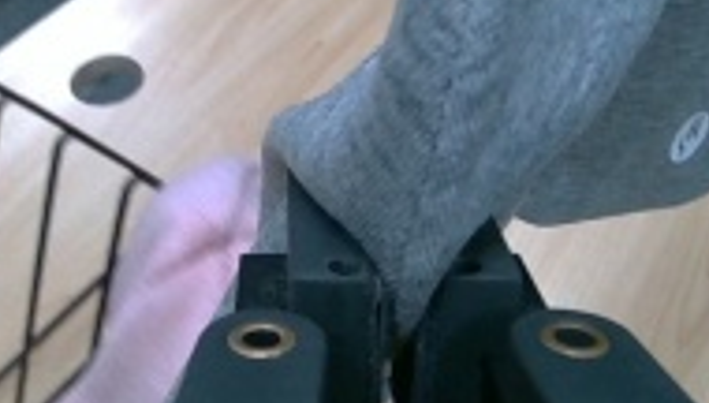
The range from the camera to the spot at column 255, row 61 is 54.9 cm.
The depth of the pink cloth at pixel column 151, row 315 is 21.0 cm.
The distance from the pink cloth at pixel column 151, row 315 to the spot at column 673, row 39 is 13.9 cm.
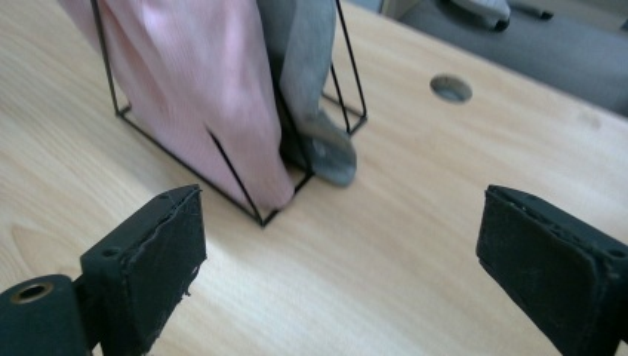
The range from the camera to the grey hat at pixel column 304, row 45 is 18.3 cm.
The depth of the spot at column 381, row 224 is 26.6 cm.
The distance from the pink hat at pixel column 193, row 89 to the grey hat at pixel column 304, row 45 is 6.6 cm.
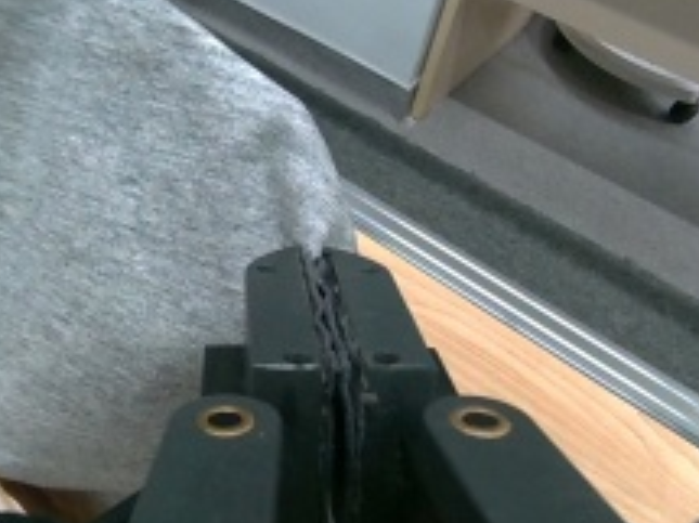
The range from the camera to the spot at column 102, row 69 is 12.4 cm.
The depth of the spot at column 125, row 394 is 13.5 cm.
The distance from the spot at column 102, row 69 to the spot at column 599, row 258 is 135.0 cm.
